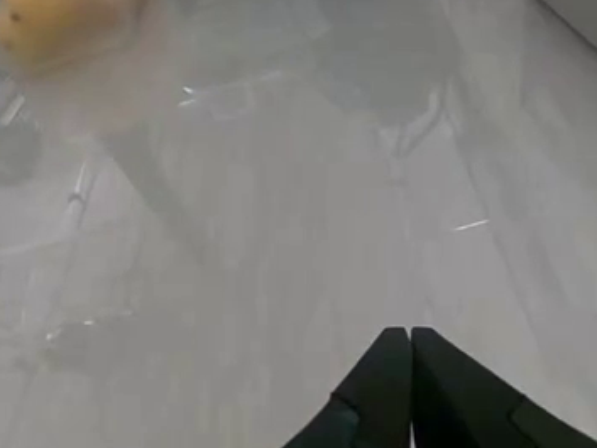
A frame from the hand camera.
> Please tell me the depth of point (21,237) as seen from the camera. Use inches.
12.5 inches
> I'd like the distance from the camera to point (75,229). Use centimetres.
30.5 centimetres
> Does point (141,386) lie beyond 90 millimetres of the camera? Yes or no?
yes
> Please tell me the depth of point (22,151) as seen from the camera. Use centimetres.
39.6 centimetres
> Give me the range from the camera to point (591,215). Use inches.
7.7 inches
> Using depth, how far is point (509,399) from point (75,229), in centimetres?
27.7 centimetres
